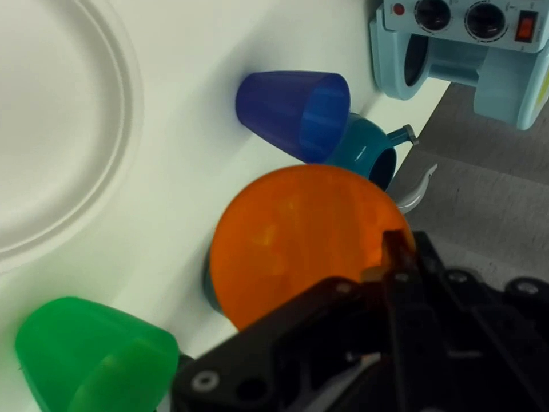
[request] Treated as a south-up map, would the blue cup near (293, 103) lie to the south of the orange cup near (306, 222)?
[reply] Yes
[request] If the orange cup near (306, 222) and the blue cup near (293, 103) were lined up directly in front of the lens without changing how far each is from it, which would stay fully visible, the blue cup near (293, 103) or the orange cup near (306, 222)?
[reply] The orange cup
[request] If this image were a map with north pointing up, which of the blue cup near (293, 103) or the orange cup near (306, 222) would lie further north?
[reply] The blue cup
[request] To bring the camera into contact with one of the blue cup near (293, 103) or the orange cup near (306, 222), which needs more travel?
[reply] The blue cup
